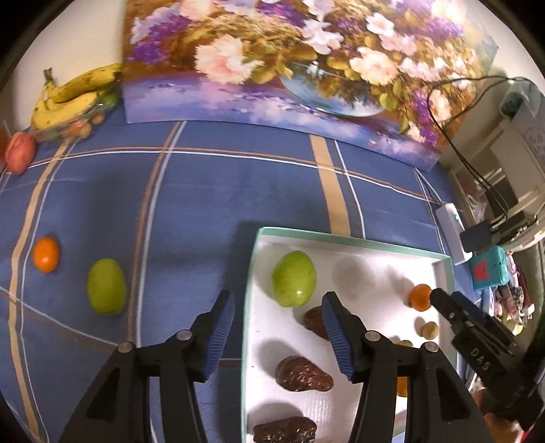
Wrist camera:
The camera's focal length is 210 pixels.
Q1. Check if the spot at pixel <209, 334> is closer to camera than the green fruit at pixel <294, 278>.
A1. yep

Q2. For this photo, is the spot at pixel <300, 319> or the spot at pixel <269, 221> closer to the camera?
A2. Pretty sure it's the spot at pixel <300, 319>.

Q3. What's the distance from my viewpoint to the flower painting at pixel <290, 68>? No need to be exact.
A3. Looks like 20 centimeters.

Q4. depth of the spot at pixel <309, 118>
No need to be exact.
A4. Close to 27 centimeters.

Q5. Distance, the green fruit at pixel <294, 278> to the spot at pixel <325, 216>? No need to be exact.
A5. Around 10 centimeters.

